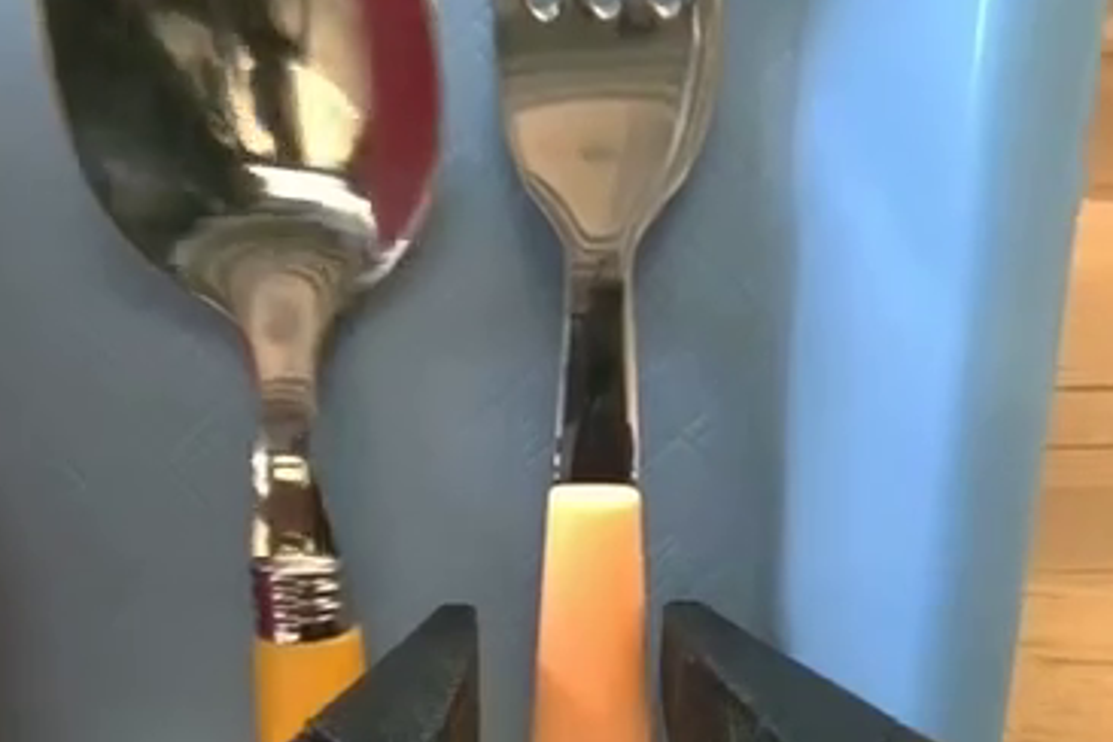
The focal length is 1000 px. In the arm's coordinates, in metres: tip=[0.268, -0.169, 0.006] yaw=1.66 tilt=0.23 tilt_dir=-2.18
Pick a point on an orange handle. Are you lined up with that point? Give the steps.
Orange handle: pixel (582, 655)
Where the gripper would land: (578, 642)
Offset right in the picture ≈ 0.001 m
Offset up in the picture ≈ -0.001 m
Picture right, in the arm's axes = (cos(yaw), sin(yaw)) = (cos(1.66), sin(1.66)) = (-0.089, 0.996)
Picture up, in the arm's axes = (-sin(yaw), cos(yaw)) = (-0.996, -0.089)
Move = offset right × picture right + offset up × picture up = 0.001 × (-0.089, 0.996) + (-0.001) × (-0.996, -0.089) = (0.001, 0.001) m
Goal = tip + move = (0.268, -0.169) + (0.001, 0.001) = (0.269, -0.168) m
Length of the move = √(0.001² + 0.001²) = 0.001 m
Lined up (within 0.02 m)? 0.001 < 0.02, so yes
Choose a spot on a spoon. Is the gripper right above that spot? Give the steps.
Spoon: pixel (241, 107)
Where the gripper would land: (578, 642)
Offset right in the picture ≈ -0.036 m
Offset up in the picture ≈ 0.056 m
Picture right, in the arm's axes = (cos(yaw), sin(yaw)) = (cos(1.66), sin(1.66)) = (-0.089, 0.996)
Picture up, in the arm's axes = (-sin(yaw), cos(yaw)) = (-0.996, -0.089)
Move = offset right × picture right + offset up × picture up = -0.036 × (-0.089, 0.996) + 0.056 × (-0.996, -0.089) = (-0.053, -0.041) m
Goal = tip + move = (0.268, -0.169) + (-0.053, -0.041) = (0.215, -0.210) m
Length of the move = √((-0.053)² + (-0.041)²) = 0.067 m
Lined up (within 0.02 m)? 0.067 ≥ 0.02, so no
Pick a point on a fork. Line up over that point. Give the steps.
Fork: pixel (582, 199)
Where the gripper would land: (578, 642)
Offset right in the picture ≈ -0.001 m
Offset up in the picture ≈ 0.047 m
Picture right, in the arm's axes = (cos(yaw), sin(yaw)) = (cos(1.66), sin(1.66)) = (-0.089, 0.996)
Picture up, in the arm's axes = (-sin(yaw), cos(yaw)) = (-0.996, -0.089)
Move = offset right × picture right + offset up × picture up = -0.001 × (-0.089, 0.996) + 0.047 × (-0.996, -0.089) = (-0.047, -0.005) m
Goal = tip + move = (0.268, -0.169) + (-0.047, -0.005) = (0.221, -0.174) m
Length of the move = √((-0.047)² + (-0.005)²) = 0.047 m
Already lined up (within 0.02 m)? 0.047 ≥ 0.02, so no
